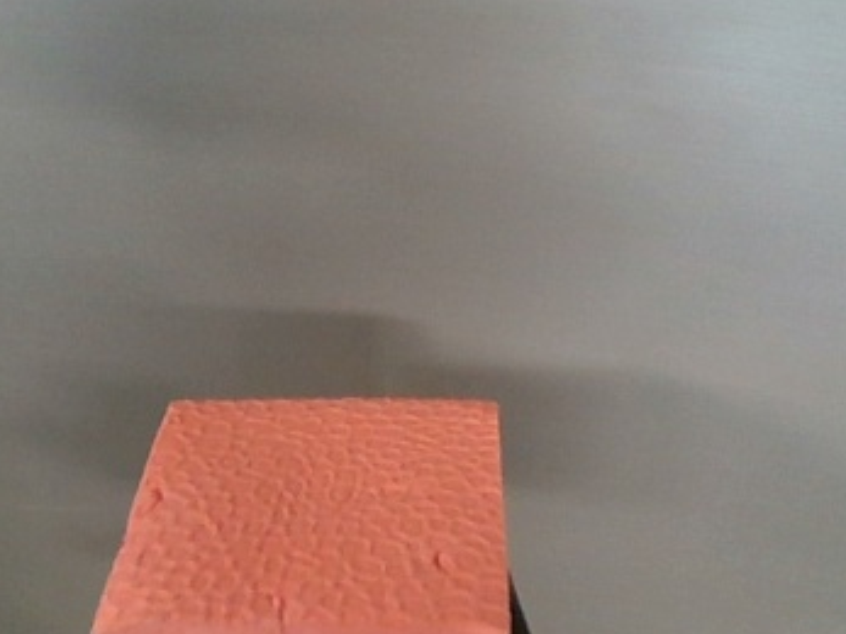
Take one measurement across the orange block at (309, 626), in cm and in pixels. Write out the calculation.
Physical size ≈ 5.4 cm
Opposite edges: (96, 626), (508, 626)
Apparent size = 508 - 96 = 412 px
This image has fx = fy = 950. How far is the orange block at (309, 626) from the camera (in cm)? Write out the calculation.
Distance from the camera = focal length * physical size / apparent size = 950 * 5.4 / 412 = 12.5 cm
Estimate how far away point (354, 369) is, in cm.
23.0
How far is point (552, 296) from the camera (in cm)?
21.7
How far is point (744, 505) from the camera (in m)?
0.221
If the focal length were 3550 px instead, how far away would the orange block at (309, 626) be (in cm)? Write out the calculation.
Distance from the camera = focal length * physical size / apparent size = 3550 * 5.4 / 412 = 46.5 cm
